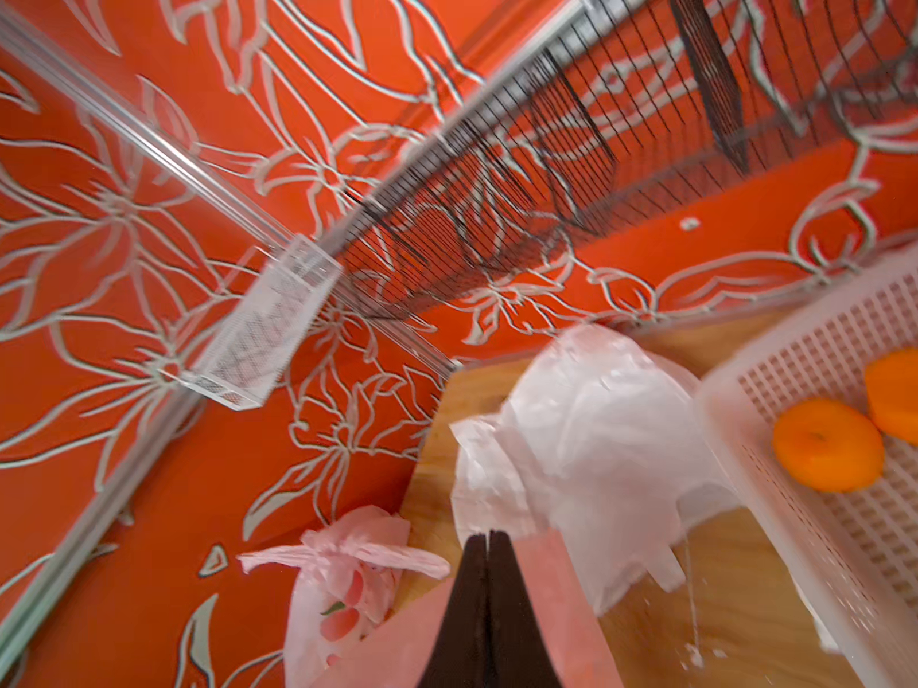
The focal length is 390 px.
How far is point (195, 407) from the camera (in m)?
0.62
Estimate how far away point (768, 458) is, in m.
0.38
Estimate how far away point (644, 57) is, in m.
0.36
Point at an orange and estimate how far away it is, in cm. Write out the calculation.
Pixel: (828, 442)
Opposite edges: (820, 490), (837, 402)
Size in pixels = √((837 - 820)² + (490 - 402)²) = 90 px
Real size ≈ 7.4 cm
Depth = focal length · real size / size in pixels = 390 · 7.4 / 90 = 32.1 cm
